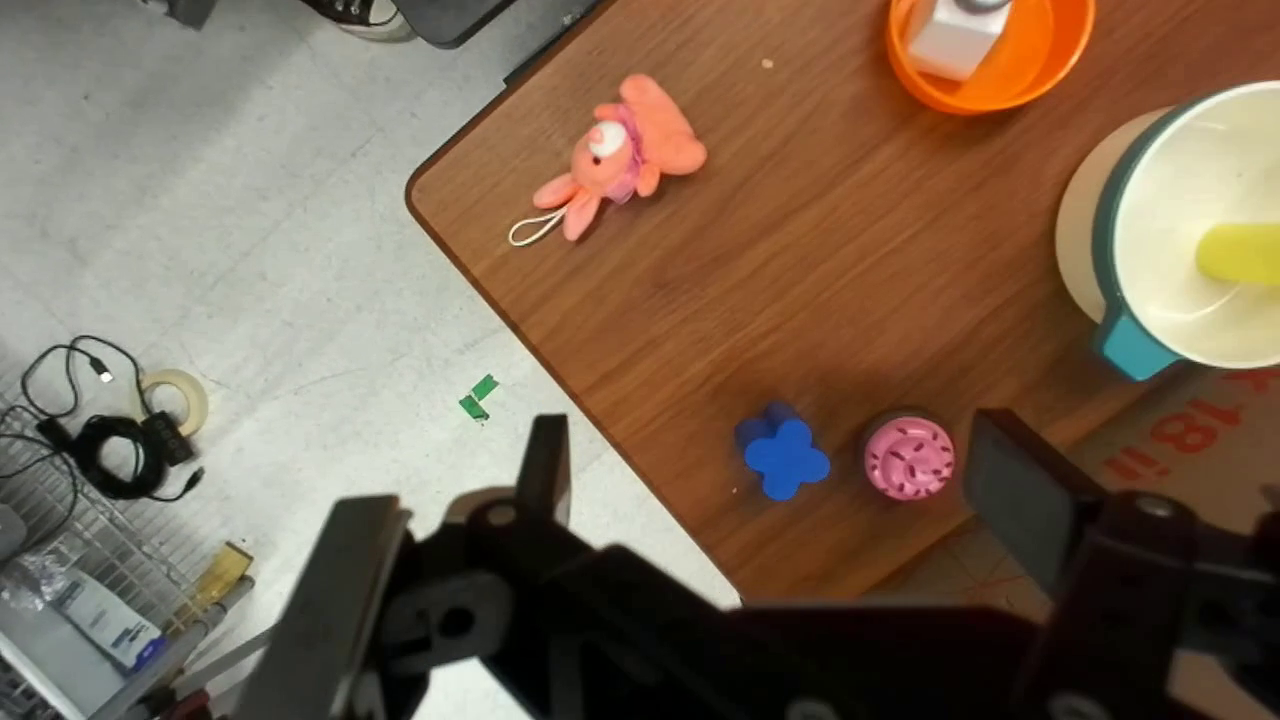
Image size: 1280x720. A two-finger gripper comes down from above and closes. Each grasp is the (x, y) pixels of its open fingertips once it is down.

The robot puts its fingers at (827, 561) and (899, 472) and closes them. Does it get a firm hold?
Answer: No

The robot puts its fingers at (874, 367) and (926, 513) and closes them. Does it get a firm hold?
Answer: Yes

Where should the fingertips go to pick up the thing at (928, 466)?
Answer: [[850, 487], [945, 398]]

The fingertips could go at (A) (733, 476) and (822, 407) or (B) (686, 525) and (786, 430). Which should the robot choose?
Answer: A

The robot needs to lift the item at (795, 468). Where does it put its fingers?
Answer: [[731, 468], [822, 414]]

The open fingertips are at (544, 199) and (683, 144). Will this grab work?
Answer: No

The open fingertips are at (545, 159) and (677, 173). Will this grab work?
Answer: No

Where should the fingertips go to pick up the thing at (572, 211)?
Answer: [[567, 113], [654, 218]]

